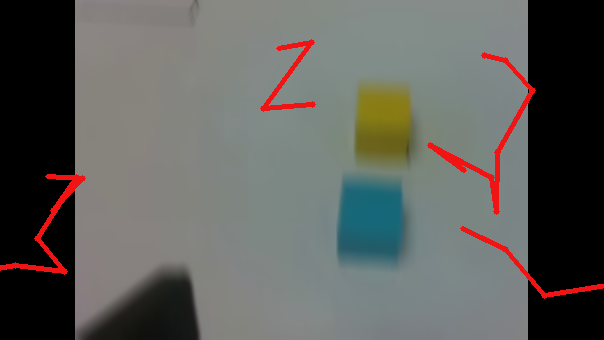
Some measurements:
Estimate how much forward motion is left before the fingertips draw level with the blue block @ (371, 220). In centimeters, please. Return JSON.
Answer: {"value_cm": 22.2}
